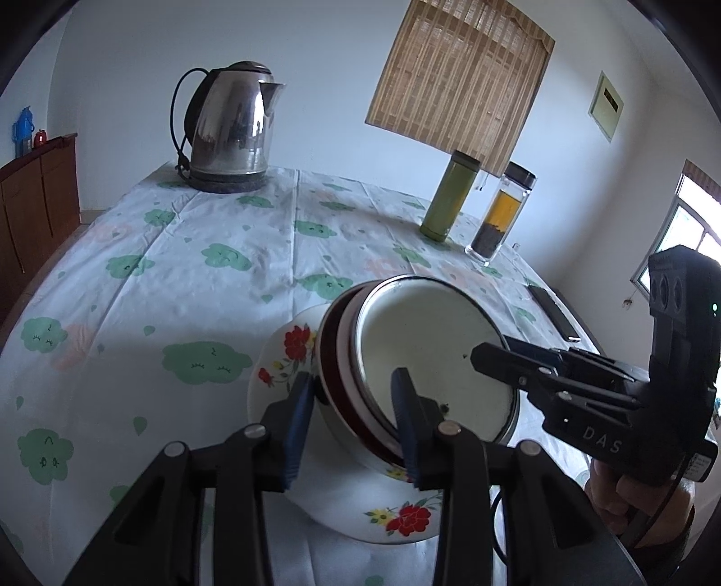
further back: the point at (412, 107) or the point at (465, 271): point at (412, 107)
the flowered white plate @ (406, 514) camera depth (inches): 4.5
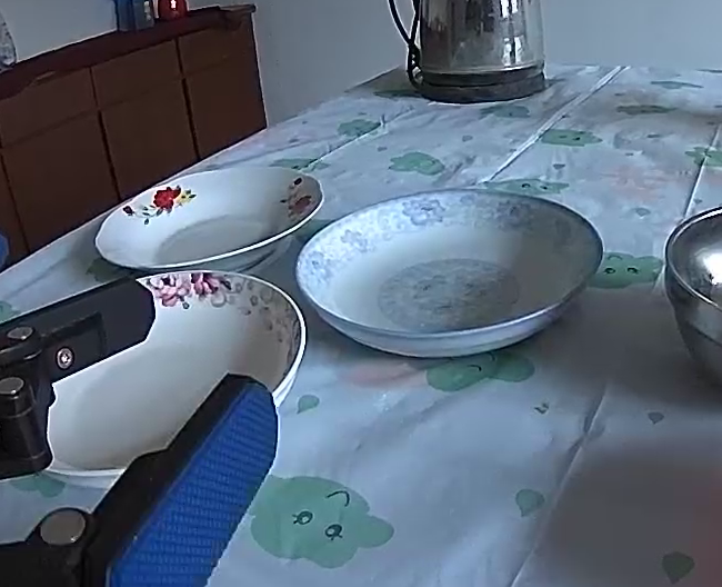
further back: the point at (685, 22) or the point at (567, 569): point at (685, 22)
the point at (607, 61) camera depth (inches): 73.6
